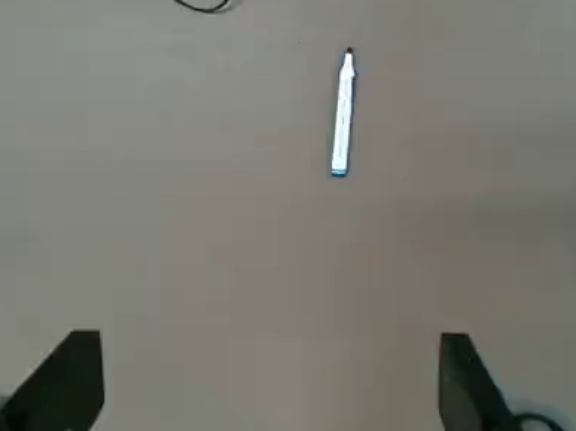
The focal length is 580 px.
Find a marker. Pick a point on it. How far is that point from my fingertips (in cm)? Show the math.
Where the fingertips would meet: at (274, 342), depth ≈ 15.6 cm
Marker: at (341, 115), depth ≈ 61.3 cm
Ahead = object depth − fingertip depth = 61.3 − 15.6 = 45.7 cm
Right of the fingertips ≈ 4.7 cm
Down from the fingertips ≈ -9.3 cm
Distance = √(ahead² + right² + down²) = √(45.7² + 4.7² + (-9.3)²) = 46.9 cm
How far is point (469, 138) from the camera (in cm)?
60.9
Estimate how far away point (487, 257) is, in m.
0.62
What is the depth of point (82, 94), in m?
0.64
